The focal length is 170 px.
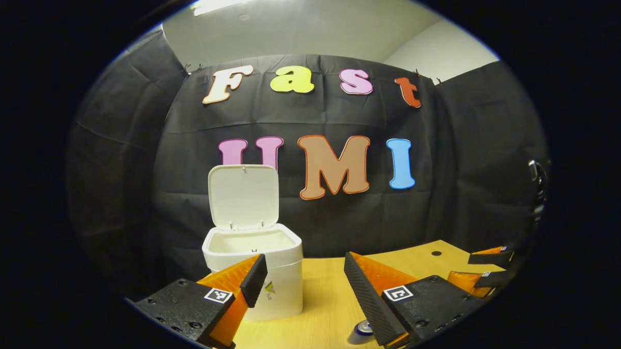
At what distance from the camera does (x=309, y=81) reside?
2.314ft

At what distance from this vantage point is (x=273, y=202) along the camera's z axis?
0.427 metres

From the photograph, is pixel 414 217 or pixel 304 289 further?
pixel 414 217

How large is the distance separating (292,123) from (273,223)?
482 mm

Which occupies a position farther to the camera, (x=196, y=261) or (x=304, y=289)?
(x=196, y=261)

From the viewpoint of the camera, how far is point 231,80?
68.1 centimetres

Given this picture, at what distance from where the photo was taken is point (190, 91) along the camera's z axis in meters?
0.648

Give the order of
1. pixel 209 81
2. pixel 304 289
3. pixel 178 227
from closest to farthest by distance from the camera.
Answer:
pixel 304 289 < pixel 178 227 < pixel 209 81

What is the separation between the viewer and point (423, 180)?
673 millimetres

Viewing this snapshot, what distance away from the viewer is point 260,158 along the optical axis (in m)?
0.670

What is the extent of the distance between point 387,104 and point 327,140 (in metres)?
0.397

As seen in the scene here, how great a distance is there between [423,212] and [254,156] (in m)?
0.892

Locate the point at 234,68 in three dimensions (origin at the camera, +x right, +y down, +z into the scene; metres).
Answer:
(-0.450, -0.731, 0.694)

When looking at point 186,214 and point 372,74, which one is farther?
point 372,74

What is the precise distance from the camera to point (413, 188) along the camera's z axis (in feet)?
2.228

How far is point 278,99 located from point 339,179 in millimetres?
511

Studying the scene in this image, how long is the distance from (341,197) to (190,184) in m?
0.721

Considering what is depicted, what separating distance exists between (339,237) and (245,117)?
2.528 ft

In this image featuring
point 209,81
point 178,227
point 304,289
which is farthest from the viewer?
point 209,81

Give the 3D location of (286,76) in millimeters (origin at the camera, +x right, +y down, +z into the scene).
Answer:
(-123, -590, 702)

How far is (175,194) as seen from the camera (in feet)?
1.958

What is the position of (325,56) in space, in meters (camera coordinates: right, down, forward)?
(0.093, -0.796, 0.711)

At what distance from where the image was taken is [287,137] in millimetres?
671
